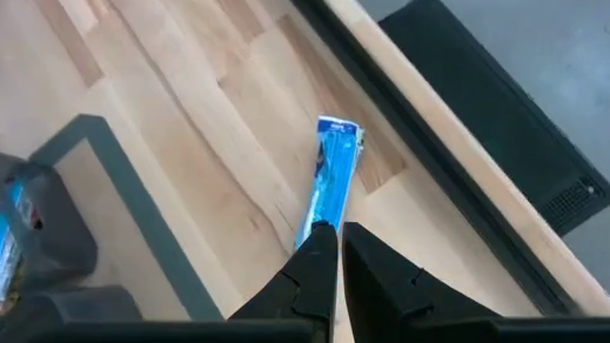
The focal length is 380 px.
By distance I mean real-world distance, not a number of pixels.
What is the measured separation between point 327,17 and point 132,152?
0.216 metres

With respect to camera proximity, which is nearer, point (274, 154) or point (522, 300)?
point (522, 300)

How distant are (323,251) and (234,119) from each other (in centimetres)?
27.3

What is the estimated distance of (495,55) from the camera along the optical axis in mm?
1105

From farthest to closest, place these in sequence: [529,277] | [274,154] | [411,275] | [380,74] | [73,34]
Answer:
[73,34]
[274,154]
[380,74]
[529,277]
[411,275]

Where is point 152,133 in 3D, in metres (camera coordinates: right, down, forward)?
(-0.142, -0.036, 0.359)

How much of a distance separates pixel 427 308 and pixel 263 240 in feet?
0.882

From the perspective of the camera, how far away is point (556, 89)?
3.467 feet

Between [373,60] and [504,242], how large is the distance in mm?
167

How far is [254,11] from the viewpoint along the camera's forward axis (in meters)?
0.349

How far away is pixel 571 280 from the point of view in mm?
255

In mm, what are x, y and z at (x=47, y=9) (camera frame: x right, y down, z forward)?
(-271, -170, 406)

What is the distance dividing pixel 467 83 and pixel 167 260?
0.630 metres

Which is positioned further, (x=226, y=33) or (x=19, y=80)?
(x=19, y=80)

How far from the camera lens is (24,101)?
0.399 metres

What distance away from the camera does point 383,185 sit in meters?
0.304

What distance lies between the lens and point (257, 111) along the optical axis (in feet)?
1.104

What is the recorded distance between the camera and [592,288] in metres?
0.256

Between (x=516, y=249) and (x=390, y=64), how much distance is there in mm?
165

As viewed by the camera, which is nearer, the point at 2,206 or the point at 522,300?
the point at 522,300

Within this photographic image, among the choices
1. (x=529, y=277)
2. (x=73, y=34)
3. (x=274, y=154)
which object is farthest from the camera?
(x=73, y=34)

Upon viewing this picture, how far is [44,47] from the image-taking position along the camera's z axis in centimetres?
40.2

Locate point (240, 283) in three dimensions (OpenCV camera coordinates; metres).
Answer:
(-0.054, 0.095, 0.322)
